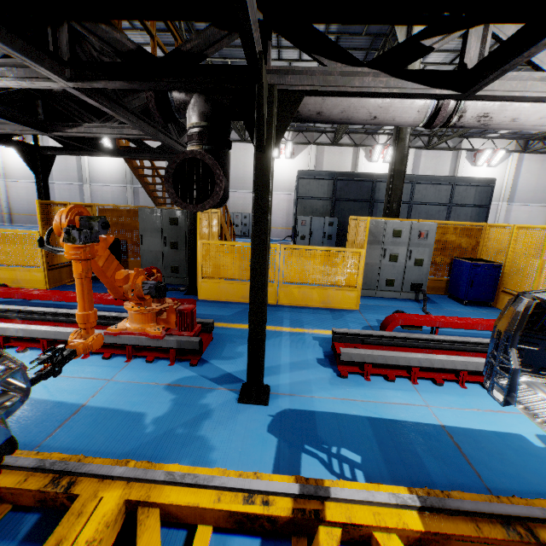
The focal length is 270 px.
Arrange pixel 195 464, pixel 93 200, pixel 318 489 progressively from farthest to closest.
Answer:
1. pixel 93 200
2. pixel 195 464
3. pixel 318 489

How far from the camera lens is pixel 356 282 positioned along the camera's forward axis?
7.08 meters

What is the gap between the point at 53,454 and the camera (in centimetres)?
220

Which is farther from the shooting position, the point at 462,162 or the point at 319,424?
the point at 462,162

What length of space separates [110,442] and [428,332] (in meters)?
5.60

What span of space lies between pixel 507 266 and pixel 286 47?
11810 millimetres

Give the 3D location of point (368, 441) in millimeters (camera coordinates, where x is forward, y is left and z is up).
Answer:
(2758, -970, -1702)

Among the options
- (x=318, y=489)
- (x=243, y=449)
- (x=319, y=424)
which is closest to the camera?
(x=318, y=489)

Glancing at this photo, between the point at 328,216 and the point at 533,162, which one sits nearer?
the point at 328,216

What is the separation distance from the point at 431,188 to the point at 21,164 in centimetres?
3301

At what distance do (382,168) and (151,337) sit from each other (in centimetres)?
2399

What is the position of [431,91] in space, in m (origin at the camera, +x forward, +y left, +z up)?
(2.60, -1.51, 1.73)

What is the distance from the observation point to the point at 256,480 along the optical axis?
202 centimetres

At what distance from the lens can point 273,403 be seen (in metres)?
3.25

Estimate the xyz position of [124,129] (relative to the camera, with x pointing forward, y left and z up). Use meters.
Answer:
(4.82, 2.63, 2.54)

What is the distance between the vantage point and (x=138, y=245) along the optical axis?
8.80 metres

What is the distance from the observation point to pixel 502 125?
2.91 meters

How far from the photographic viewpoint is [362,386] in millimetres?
3668

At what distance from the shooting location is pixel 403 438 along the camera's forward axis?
2.82 metres

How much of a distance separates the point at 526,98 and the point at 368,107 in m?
1.45

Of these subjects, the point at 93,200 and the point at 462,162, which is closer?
the point at 462,162

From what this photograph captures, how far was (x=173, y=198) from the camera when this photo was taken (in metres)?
2.75

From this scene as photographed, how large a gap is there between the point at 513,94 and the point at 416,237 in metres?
5.26
